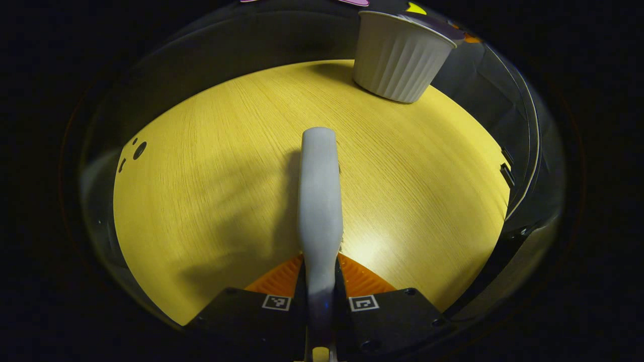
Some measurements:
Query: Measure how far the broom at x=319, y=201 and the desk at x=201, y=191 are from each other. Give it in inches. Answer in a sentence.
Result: The broom at x=319, y=201 and the desk at x=201, y=191 sit about 6.6 inches from each other.
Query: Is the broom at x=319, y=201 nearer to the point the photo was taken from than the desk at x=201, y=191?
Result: Yes.
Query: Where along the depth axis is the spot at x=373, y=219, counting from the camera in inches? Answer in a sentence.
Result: In this image, the depth of the spot at x=373, y=219 is roughly 7.2 inches.
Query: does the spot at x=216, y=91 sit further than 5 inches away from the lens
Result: Yes.
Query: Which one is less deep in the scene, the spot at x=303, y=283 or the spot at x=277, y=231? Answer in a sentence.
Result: Weighing the spot at x=303, y=283 against the spot at x=277, y=231 for camera distance, the nearer is the spot at x=303, y=283.
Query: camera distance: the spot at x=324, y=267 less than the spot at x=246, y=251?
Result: Yes.
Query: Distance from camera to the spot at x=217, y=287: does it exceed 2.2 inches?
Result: Yes.
